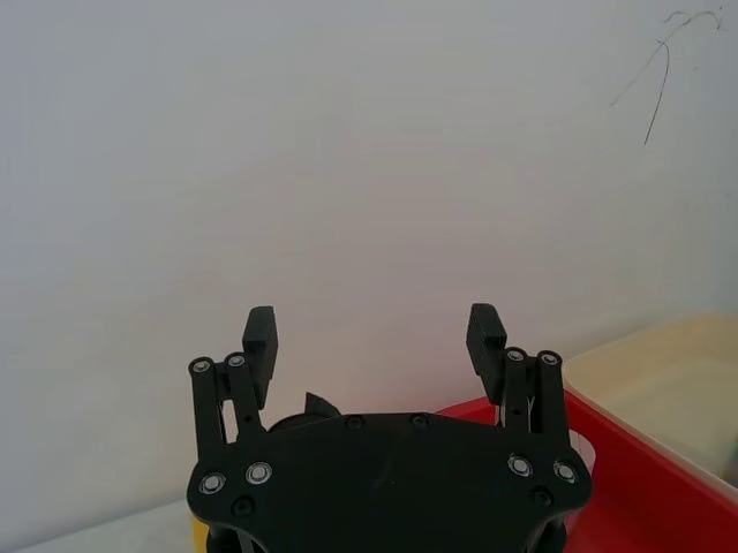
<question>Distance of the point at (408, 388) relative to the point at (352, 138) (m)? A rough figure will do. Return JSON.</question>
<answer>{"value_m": 0.26}</answer>
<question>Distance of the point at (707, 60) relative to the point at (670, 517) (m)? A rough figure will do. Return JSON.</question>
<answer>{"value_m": 0.47}</answer>
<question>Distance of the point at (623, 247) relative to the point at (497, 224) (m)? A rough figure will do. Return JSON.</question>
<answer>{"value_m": 0.20}</answer>
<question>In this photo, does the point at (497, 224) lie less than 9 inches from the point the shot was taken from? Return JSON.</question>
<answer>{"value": false}</answer>
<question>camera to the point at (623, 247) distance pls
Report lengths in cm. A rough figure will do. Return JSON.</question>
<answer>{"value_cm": 55}</answer>
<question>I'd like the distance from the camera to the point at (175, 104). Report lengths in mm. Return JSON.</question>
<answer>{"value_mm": 307}</answer>
